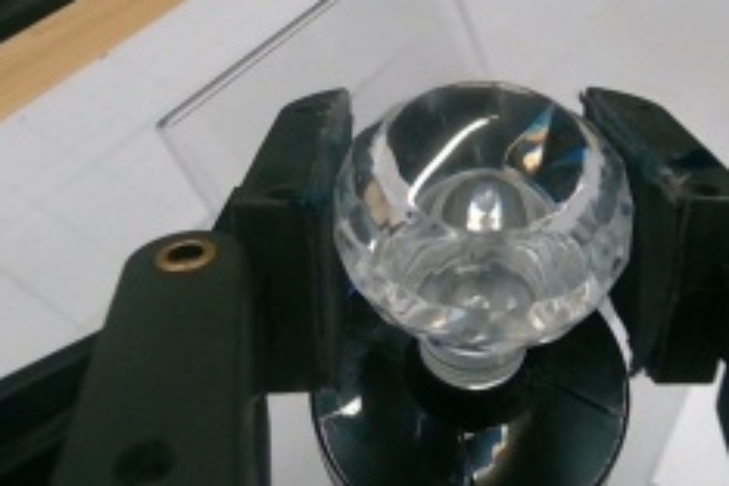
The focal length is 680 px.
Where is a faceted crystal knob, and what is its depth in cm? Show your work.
Location: (484, 207)
Opposite edges: (374, 304), (593, 129)
Size in pixels = sqrt((593 - 374)**2 + (304 - 129)**2) = 280 px
Real size ~ 4.0 cm
Distance from the camera = focal length * real size / size in pixels = 680 * 4.0 / 280 = 9.7 cm
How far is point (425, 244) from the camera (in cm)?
8.7
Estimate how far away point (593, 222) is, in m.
0.089
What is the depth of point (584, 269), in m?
0.087
